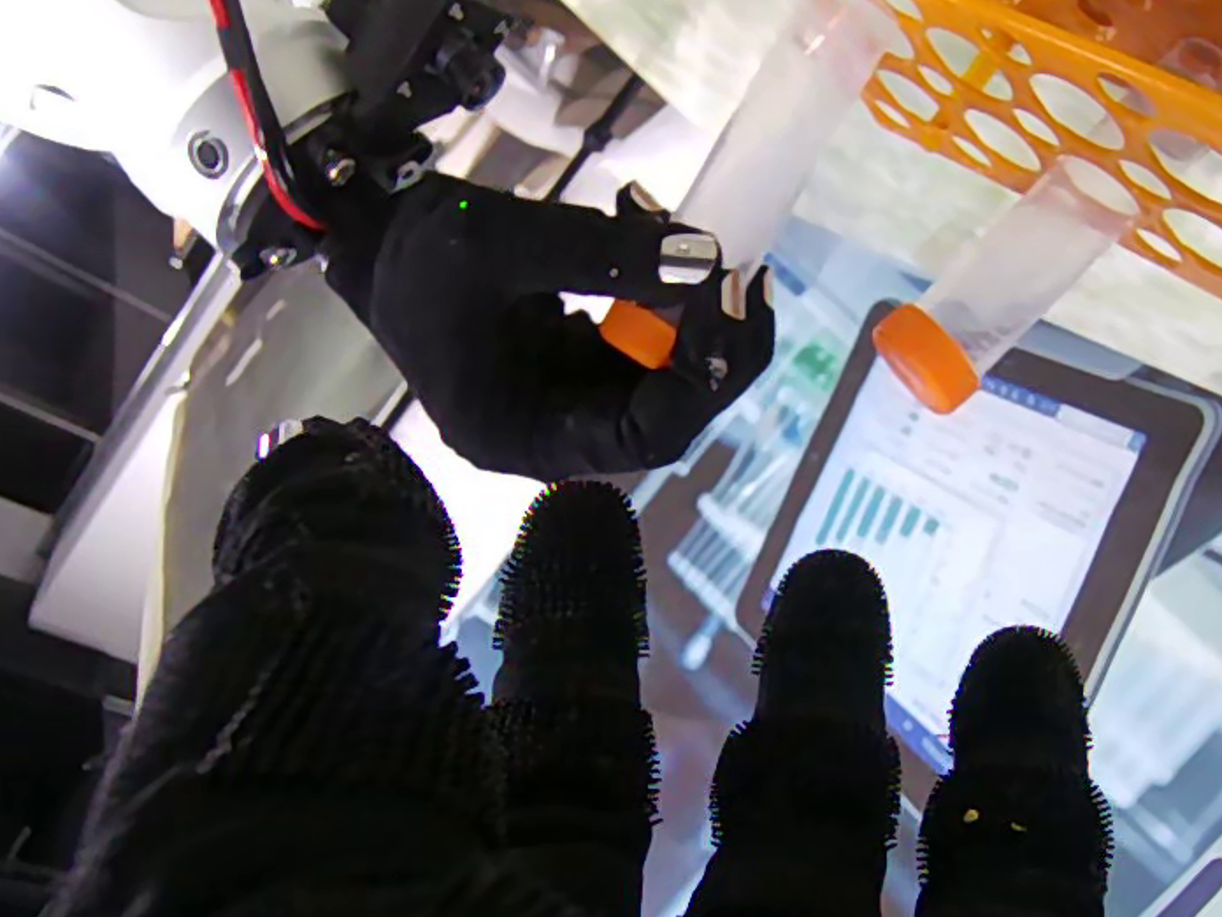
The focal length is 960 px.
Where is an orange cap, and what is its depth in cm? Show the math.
Location: (920, 350)
Edges: (887, 317), (964, 399)
Apparent size = √((964 - 887)² + (399 - 317)²) = 112 px
Actual size ≈ 3.3 cm
Distance = focal length · actual size / apparent size = 960 · 3.3 / 112 = 28.3 cm
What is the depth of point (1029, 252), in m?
0.280
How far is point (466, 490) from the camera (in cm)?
127.3
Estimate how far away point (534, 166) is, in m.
1.609
